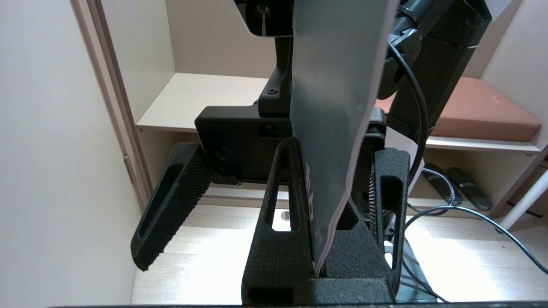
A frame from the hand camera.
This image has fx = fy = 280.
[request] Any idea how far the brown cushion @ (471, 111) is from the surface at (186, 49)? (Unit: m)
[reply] approx. 1.249 m
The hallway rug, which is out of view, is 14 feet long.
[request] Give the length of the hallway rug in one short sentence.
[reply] The hallway rug is 14 feet long.
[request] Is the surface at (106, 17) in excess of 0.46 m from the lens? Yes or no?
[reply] yes
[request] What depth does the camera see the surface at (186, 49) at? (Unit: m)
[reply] approx. 1.310 m
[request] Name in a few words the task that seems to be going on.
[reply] Holding up a thin, flat sheet
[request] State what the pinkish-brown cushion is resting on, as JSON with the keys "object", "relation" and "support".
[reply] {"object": "pinkish-brown cushion", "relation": "on", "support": "white bench or shelf"}
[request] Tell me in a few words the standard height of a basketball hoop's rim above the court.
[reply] 10 feet (about 3.05 m)
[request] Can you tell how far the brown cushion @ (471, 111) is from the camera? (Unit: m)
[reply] approx. 1.031 m
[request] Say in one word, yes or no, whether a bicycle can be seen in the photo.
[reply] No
